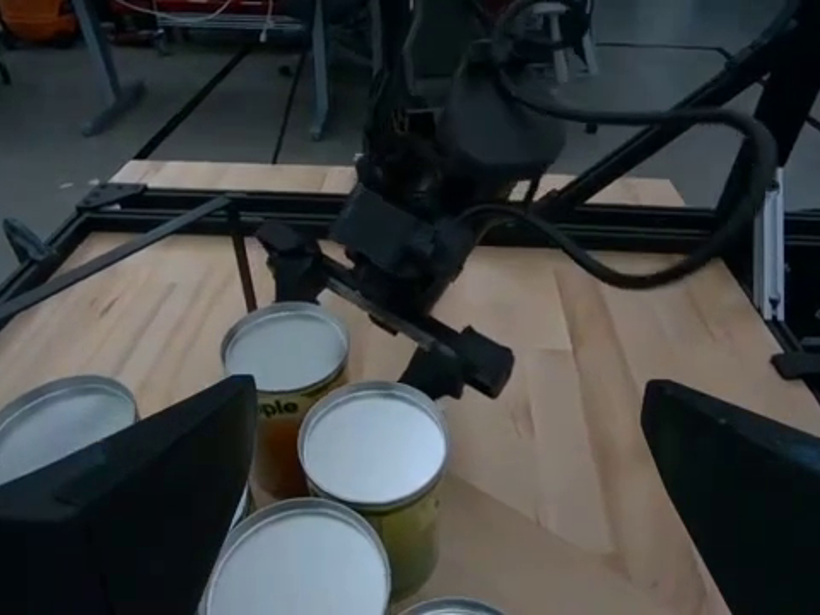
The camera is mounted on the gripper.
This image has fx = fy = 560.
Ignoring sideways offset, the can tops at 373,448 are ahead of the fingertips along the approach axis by 11 centimetres.
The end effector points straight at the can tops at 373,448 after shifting 3 centimetres left and 8 centimetres down.
